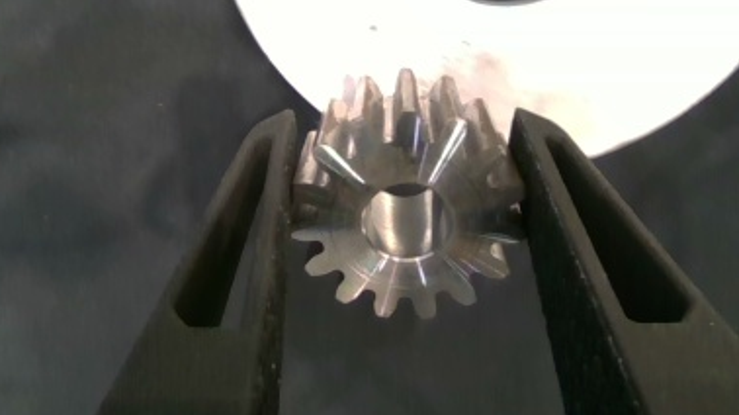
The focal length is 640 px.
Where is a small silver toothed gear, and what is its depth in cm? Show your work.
Location: (409, 188)
Edges: (408, 71), (408, 298)
Size in the image = 298 - 71 = 227 px
True size: about 4.2 cm
Depth = focal length * true size / size in the image = 640 * 4.2 / 227 = 11.8 cm
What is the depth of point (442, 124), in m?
0.11
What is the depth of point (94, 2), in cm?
16.1
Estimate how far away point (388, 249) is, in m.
0.11
